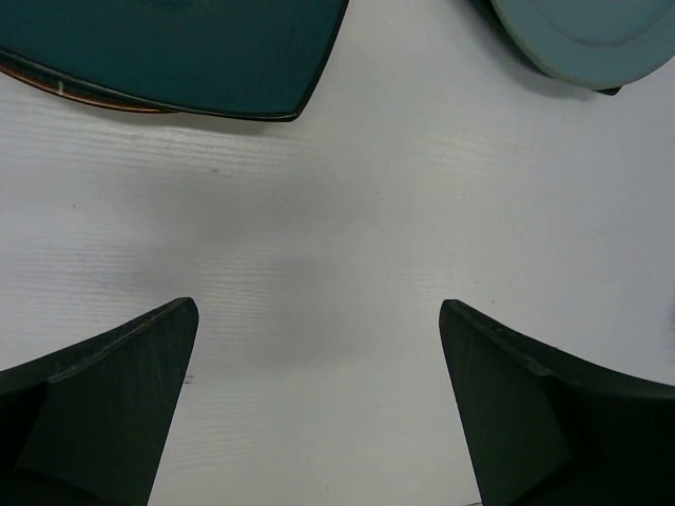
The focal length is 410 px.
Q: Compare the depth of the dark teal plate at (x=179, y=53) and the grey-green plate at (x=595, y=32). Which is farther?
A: grey-green plate
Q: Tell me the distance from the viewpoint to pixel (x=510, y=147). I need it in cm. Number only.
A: 29.6
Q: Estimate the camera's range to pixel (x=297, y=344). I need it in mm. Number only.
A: 274
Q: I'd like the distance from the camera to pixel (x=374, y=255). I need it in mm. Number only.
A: 279
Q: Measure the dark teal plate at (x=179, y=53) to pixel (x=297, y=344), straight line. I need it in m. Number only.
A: 0.181
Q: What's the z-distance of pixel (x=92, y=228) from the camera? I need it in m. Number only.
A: 0.219
